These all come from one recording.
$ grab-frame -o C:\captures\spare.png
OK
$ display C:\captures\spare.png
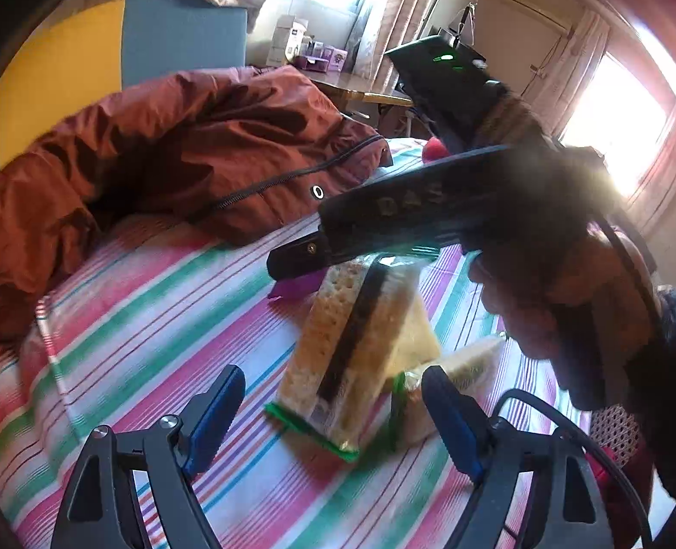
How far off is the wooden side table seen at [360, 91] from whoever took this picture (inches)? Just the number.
27.7
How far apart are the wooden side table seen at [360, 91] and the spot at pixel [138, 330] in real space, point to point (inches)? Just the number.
34.3
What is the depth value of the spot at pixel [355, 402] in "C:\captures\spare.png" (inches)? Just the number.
4.3
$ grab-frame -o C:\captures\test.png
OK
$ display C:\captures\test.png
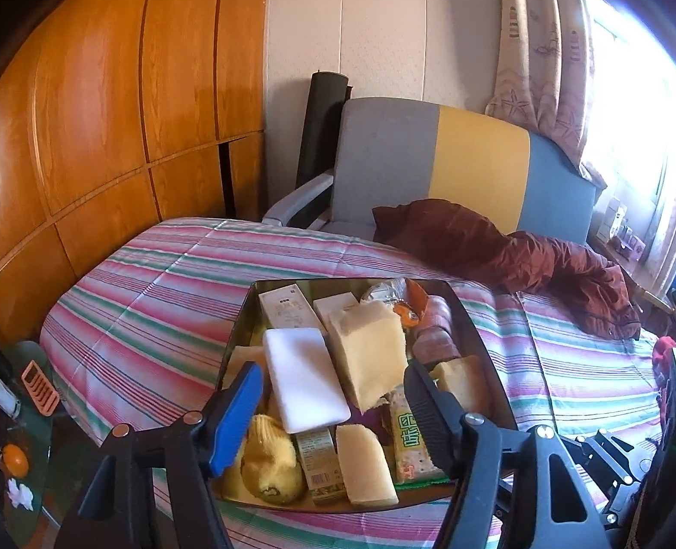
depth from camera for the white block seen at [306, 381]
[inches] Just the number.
8.2
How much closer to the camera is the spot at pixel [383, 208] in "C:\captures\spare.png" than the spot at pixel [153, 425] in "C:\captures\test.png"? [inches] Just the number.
4.9
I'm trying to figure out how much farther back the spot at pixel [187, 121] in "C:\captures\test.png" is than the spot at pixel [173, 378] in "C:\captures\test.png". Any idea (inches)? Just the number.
19.4
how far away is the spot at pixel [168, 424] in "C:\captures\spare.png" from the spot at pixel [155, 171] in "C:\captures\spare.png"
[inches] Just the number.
8.1
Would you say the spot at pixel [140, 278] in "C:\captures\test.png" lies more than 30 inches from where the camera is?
No.
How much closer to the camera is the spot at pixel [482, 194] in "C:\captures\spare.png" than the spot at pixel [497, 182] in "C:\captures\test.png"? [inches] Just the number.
29.5
